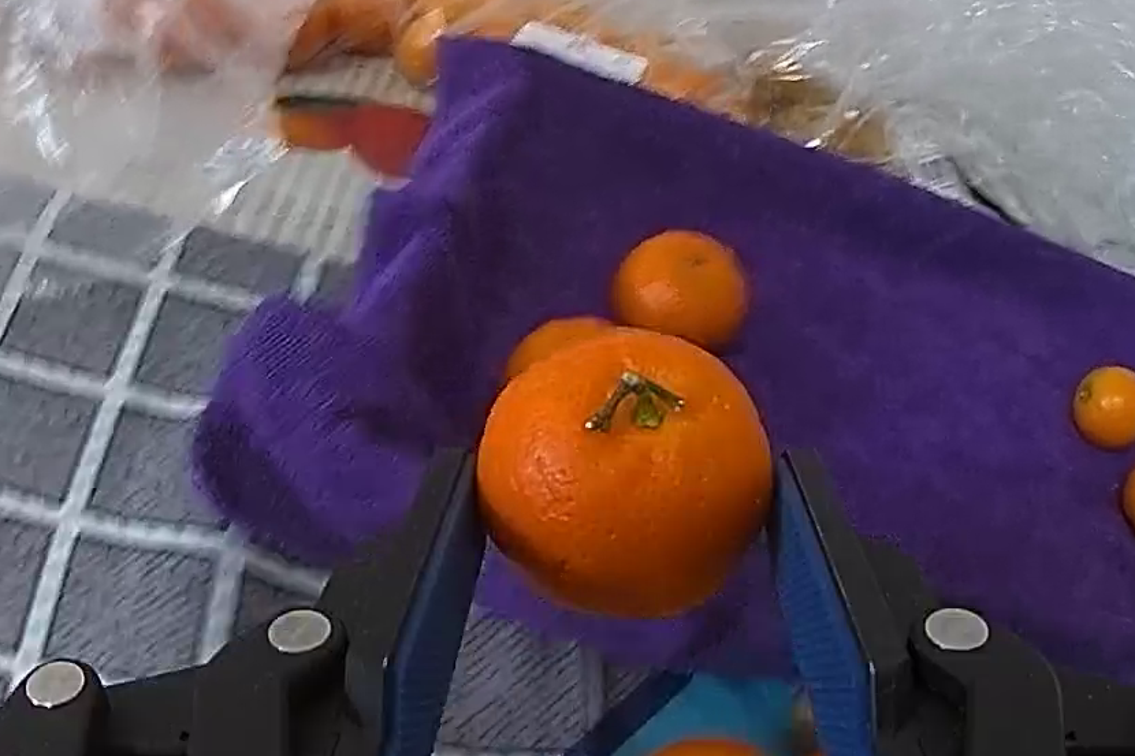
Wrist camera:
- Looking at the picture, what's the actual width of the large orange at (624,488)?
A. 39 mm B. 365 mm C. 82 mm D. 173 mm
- A.
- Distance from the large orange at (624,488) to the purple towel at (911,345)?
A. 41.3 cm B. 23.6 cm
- B.
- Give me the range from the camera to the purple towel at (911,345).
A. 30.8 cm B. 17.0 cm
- A.
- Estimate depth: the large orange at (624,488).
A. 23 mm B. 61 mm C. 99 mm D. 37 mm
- C.
